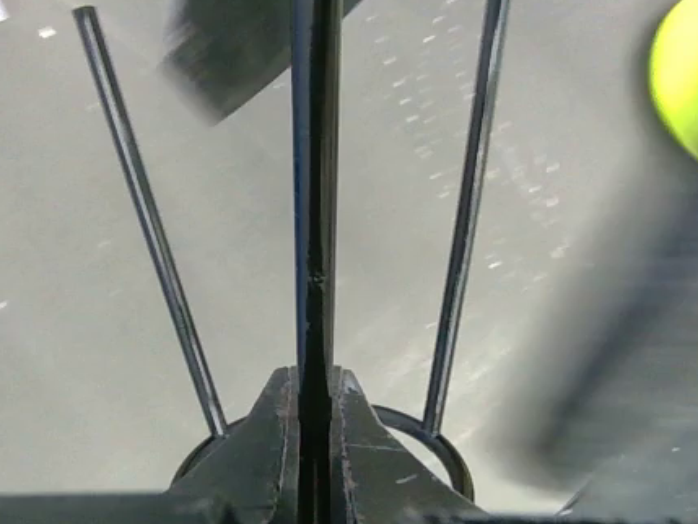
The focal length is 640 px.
From the spot at pixel (266, 96), how far is the spot at pixel (661, 445) (m)? Leave out the unit.
0.316
Depth to the spot at pixel (4, 240), please. Answer in m. Leave out the unit.
0.335
Does the spot at pixel (266, 96) lie beyond 0.91 m of the camera? Answer yes or no.
No
Camera-to-spot at pixel (173, 295) range (m)? Leave out the unit.
0.343
Kindly provide the distance between the spot at pixel (4, 240) and the spot at pixel (567, 266). Answer in m. Leave out the unit.
0.327
distance from camera to the spot at pixel (567, 266) (m)? Leave out the unit.
0.399
What's the range from the camera to the spot at pixel (661, 445) (m)? Leave out the unit.
0.384
What is the distance between the camera and the spot at pixel (342, 101) (m)? Leave out the unit.
0.392
